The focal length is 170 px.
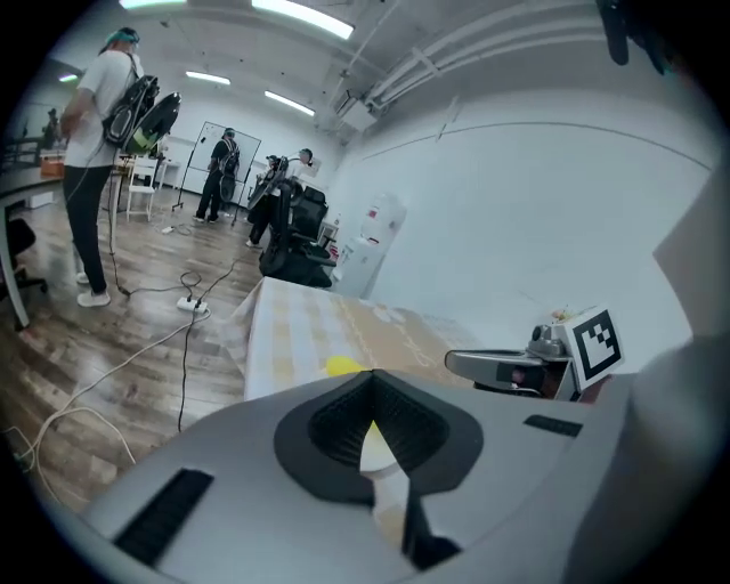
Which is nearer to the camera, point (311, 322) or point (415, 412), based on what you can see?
point (415, 412)

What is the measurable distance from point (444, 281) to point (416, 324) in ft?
1.804

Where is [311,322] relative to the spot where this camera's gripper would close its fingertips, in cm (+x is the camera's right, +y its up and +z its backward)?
(-11.6, -2.0, -22.1)

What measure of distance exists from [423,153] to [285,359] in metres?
1.967

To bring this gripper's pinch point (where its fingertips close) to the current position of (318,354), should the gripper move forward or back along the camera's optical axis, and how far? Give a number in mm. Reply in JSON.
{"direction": "forward", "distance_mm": 157}

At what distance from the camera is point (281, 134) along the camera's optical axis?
10.198ft

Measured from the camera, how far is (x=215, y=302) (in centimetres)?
110.2

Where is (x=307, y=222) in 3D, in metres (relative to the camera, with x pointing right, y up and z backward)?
(-0.785, 0.837, -2.156)

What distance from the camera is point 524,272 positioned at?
0.629 metres

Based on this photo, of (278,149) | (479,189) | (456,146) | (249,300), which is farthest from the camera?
(278,149)

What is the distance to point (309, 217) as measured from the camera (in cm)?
215.1

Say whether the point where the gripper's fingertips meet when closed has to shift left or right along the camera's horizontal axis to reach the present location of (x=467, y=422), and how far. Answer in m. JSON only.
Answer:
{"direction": "right", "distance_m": 0.030}

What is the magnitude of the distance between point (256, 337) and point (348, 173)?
3871mm

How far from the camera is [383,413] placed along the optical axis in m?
0.090

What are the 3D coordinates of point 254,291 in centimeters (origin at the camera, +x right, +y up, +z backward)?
(-27.8, -1.5, -38.6)

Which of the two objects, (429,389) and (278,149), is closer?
(429,389)

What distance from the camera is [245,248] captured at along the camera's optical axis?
219.1cm

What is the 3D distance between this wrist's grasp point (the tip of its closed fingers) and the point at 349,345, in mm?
225

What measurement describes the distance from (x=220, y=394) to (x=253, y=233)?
2.371 m

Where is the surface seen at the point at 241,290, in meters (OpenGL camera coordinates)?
(-1.175, -0.045, -1.410)

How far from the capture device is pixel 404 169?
161.6 centimetres

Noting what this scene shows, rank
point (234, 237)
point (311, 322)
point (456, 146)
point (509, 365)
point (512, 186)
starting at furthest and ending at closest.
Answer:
point (234, 237)
point (456, 146)
point (512, 186)
point (311, 322)
point (509, 365)

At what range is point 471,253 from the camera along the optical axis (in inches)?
34.55

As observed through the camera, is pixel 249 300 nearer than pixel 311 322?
No

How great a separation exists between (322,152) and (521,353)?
5412 mm

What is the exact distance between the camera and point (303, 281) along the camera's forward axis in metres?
1.230

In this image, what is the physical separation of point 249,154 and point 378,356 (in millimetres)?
3813
